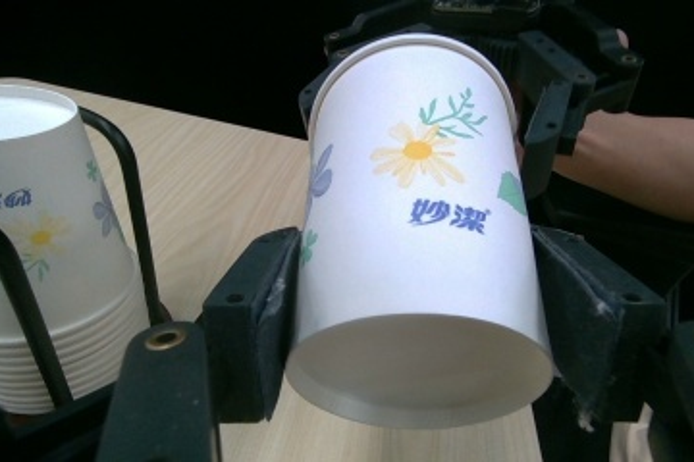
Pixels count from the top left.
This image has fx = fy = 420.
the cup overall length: 8.8 cm
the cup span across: 4.4 cm
